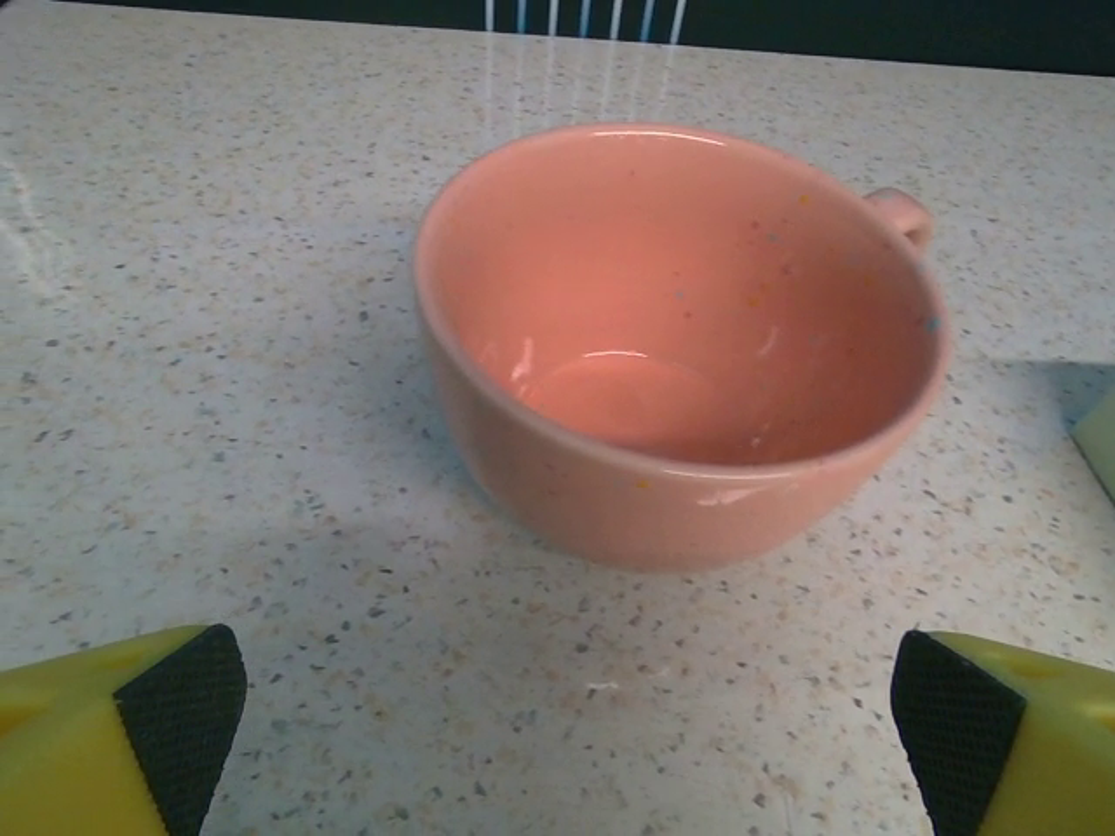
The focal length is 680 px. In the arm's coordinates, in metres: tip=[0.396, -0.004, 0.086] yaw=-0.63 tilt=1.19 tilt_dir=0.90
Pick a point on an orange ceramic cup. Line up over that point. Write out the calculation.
Orange ceramic cup: at (678, 349)
Going straight down, the gripper lands at: (532, 791)
Gap right in the picture ~ 0.039 m
Gap up in the picture ~ 0.118 m
Picture right, in the arm's axes = (cos(yaw), sin(yaw)) = (cos(-0.63), sin(-0.63)) = (0.808, -0.589)
Picture up, in the arm's axes = (-sin(yaw), cos(yaw)) = (0.589, 0.808)
Move = gap right * picture right + gap up * picture up = 0.039 * (0.808, -0.589) + 0.118 * (0.589, 0.808) = (0.101, 0.072) m
Target = tip + move = (0.396, -0.004) + (0.101, 0.072) = (0.497, 0.068) m
Length of the move = sqrt(0.101**2 + 0.072**2) = 0.124 m
Lined up to begin with (within 0.02 m)? 0.124 >= 0.02, so no
